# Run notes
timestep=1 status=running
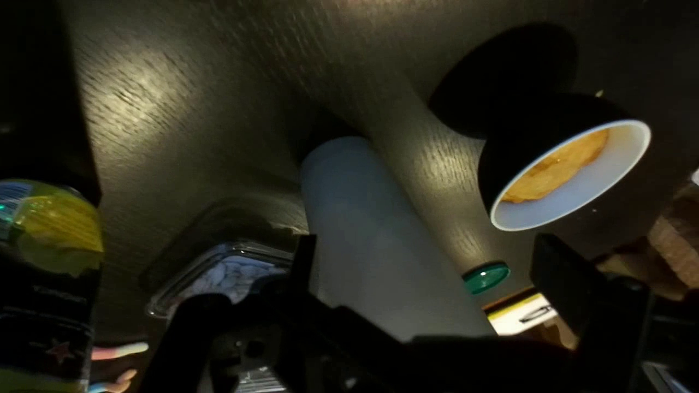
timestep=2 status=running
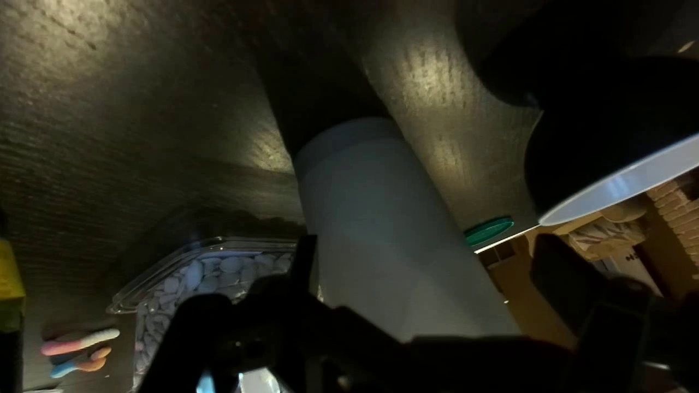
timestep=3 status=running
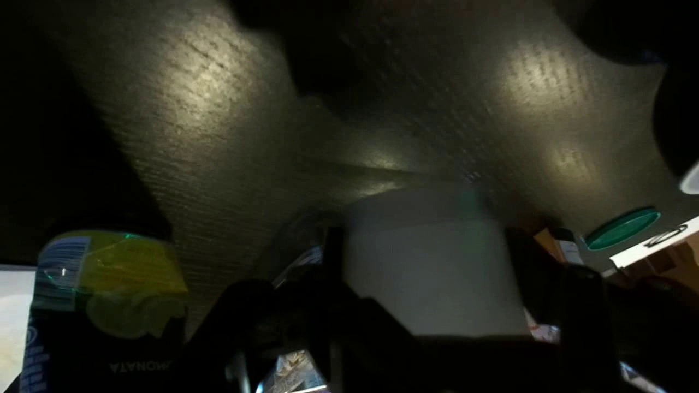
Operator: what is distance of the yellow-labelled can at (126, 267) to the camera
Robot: 18.0 cm
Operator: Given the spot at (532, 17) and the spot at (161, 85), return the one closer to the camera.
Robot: the spot at (161, 85)
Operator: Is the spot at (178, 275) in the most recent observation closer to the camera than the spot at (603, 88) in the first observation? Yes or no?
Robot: yes
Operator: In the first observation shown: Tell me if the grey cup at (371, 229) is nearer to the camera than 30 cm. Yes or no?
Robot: yes
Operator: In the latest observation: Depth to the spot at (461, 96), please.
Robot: 19.1 cm
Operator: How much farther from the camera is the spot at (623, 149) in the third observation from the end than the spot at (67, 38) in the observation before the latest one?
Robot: 17.6 cm
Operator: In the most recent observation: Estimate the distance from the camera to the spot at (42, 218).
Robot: 17.3 cm
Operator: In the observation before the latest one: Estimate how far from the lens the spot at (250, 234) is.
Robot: 27.1 cm
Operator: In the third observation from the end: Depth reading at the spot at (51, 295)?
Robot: 19.2 cm
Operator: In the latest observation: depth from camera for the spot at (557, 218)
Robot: 38.2 cm
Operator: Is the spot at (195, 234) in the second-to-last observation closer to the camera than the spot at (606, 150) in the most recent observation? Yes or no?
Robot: yes
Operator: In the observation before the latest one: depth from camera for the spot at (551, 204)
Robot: 20.2 cm
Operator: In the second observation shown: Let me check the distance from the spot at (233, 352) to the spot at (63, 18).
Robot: 9.7 cm
